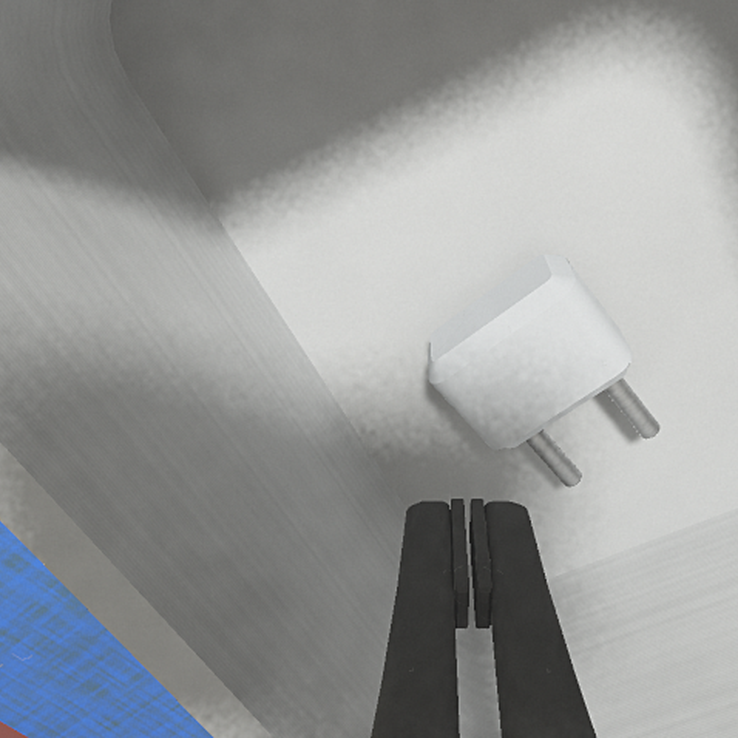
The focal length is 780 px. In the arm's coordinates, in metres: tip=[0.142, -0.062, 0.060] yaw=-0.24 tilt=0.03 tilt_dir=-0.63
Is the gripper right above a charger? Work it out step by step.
Charger: at (533, 360)
Going straight down, the gripper lands at: (452, 381)
Gap right in the image ≈ 0.013 m
Gap up in the image ≈ 0.014 m
Image right, in the arm's axes = (cos(yaw), sin(yaw)) = (cos(-0.24), sin(-0.24)) = (0.971, -0.238)
Image up, in the arm's axes = (-sin(yaw), cos(yaw)) = (0.238, 0.971)
Move = gap right × image right + gap up × image up = 0.013 × (0.971, -0.238) + 0.014 × (0.238, 0.971) = (0.016, 0.011) m
Target = tip + move = (0.142, -0.062) + (0.016, 0.011) = (0.158, -0.051) m
Distance to move = √(0.016² + 0.011²) = 0.019 m
Lined up (within 0.02 m)? 0.019 < 0.02, so yes
